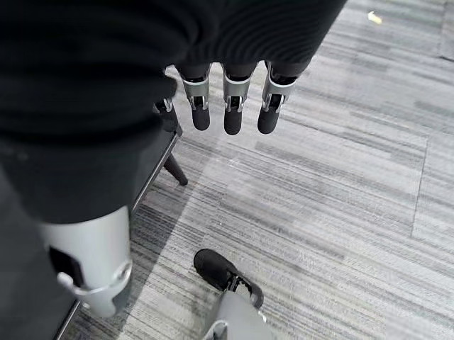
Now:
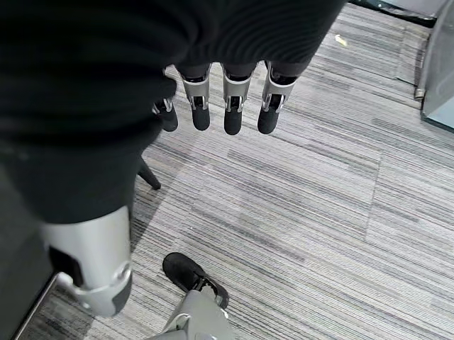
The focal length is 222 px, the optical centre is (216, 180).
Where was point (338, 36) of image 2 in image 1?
[371, 13]
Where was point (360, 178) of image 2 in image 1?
[403, 167]
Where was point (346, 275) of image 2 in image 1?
[392, 273]
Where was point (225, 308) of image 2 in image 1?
[260, 307]
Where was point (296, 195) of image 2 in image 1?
[333, 188]
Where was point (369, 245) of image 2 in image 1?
[416, 240]
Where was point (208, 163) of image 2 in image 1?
[234, 156]
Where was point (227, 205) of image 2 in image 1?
[257, 200]
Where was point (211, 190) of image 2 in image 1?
[239, 184]
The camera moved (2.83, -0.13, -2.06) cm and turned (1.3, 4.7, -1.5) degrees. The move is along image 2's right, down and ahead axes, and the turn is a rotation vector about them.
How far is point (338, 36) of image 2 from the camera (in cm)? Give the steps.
Same point in image 1: (371, 13)
Lens distortion: small
Without the rotation = (371, 13) rotated by (-1.3, -4.7, 1.5) degrees = (347, 33)
Disparity in x = 347 − 338 = 9 px, too small to triangulate
Depth ≈ 87.7 cm
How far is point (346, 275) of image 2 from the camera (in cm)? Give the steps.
Same point in image 1: (392, 273)
Lens distortion: small
Without the rotation = (392, 273) rotated by (-1.3, -4.7, 1.5) degrees = (363, 278)
Disparity in x = 363 − 346 = 17 px
Pixels from centre = 363 − 216 = 147 px
Depth = (focal length × move right − pixels from centre × move ahead) ÷ disparity = (222 × 2.83 − 147 × (-2.06)) ÷ 17 = (628.26 − (-302.82)) ÷ 17 = 931.08 ÷ 17 = 54.8 cm
